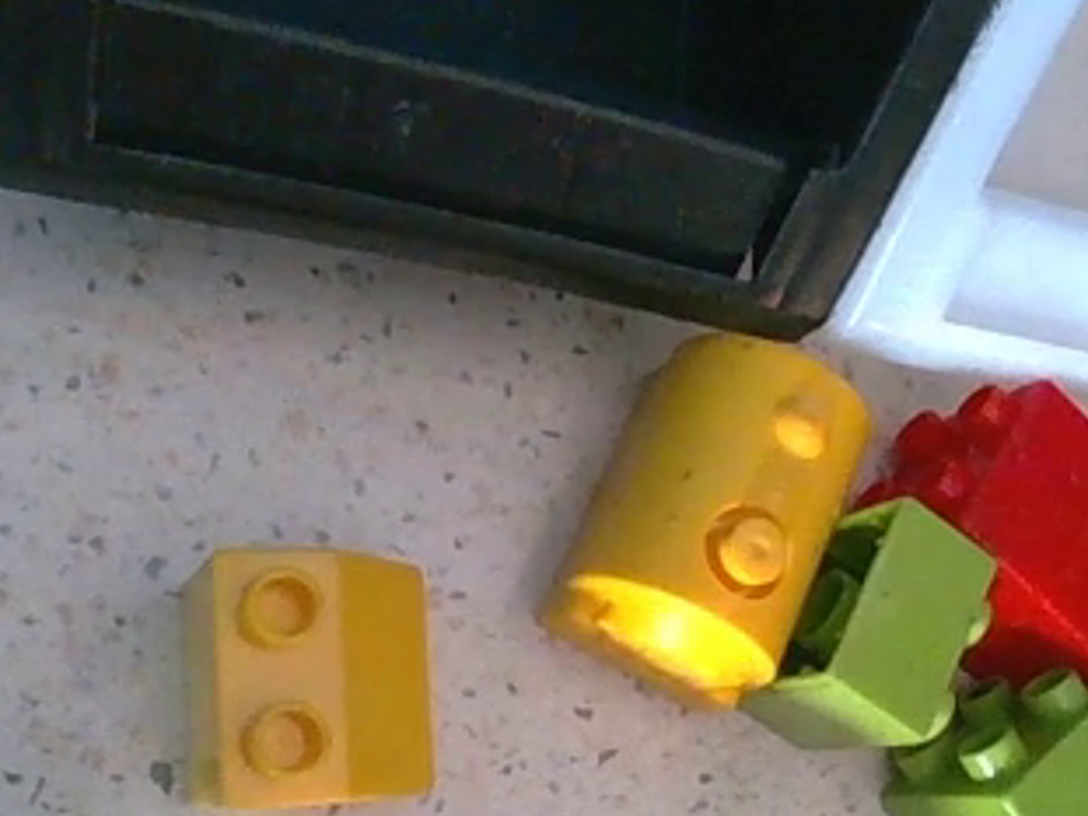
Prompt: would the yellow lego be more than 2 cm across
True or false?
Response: true

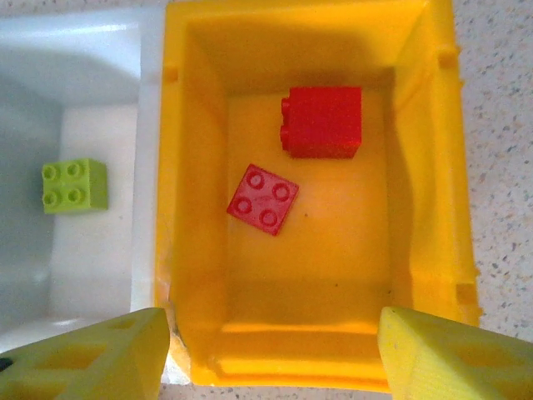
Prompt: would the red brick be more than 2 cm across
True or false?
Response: true

